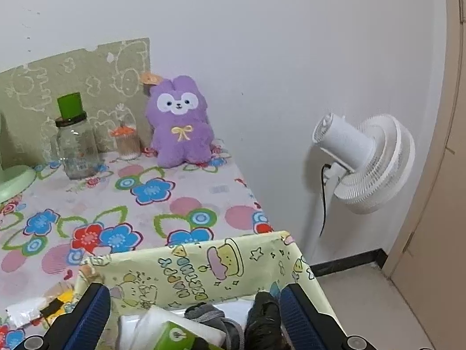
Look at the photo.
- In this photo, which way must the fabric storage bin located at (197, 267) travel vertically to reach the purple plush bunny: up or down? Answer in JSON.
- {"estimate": "up"}
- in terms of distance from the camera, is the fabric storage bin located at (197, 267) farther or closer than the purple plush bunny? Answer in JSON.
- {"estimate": "closer"}
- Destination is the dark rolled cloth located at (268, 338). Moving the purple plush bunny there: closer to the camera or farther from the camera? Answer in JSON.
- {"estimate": "closer"}
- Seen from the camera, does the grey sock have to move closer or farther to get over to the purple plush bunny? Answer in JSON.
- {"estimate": "farther"}
